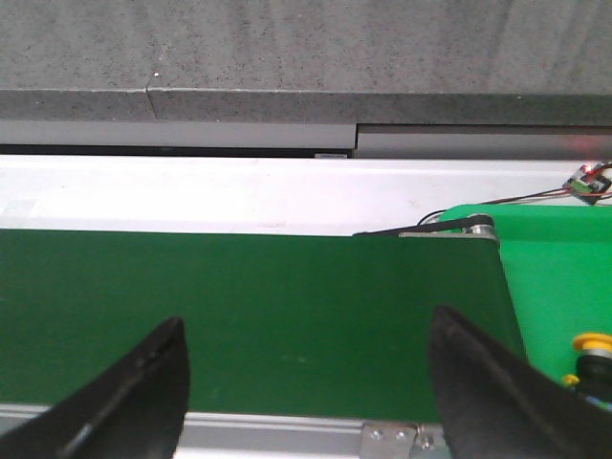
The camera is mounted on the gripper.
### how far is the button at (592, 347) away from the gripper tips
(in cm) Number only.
33.1

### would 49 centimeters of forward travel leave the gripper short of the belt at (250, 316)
No

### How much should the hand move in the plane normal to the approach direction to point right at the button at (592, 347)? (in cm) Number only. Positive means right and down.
[21.4, 14.6]

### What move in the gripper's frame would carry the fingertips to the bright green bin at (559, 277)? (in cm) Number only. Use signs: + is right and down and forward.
[22.8, 13.1, 28.9]

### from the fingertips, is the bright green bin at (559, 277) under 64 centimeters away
Yes

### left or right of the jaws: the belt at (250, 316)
left

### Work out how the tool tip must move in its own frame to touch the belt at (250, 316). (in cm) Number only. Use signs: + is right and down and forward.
[-4.3, 11.6, 19.7]

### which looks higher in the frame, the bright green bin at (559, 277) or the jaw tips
The bright green bin at (559, 277)

